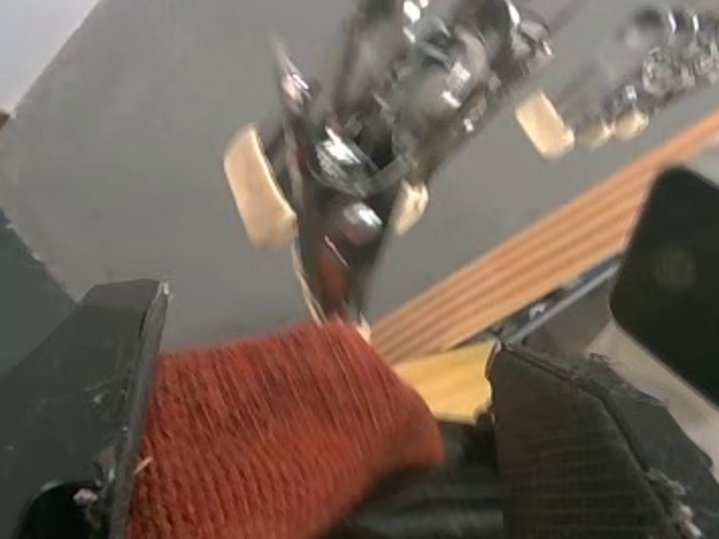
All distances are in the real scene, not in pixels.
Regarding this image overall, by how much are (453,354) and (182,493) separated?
454mm

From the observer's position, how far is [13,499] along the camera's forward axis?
2.25 inches

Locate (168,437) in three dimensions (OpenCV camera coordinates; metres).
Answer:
(-0.022, 0.019, 0.088)

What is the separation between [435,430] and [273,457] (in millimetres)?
36

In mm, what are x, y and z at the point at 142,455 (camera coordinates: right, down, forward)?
(-24, 20, 85)

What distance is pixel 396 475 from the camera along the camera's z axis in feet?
0.381

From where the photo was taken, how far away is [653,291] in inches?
6.17

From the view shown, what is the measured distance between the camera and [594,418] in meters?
0.080

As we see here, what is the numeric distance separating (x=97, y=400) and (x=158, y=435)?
0.82 inches

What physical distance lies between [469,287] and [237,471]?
0.517 metres

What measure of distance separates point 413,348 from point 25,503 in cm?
58.5

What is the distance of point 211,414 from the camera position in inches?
3.65

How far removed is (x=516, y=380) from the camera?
0.313 feet

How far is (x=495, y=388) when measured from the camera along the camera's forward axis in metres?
0.098

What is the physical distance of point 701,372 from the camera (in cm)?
15.2

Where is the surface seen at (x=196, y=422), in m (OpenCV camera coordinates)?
(-0.019, 0.018, 0.091)

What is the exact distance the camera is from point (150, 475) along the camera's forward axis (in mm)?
84
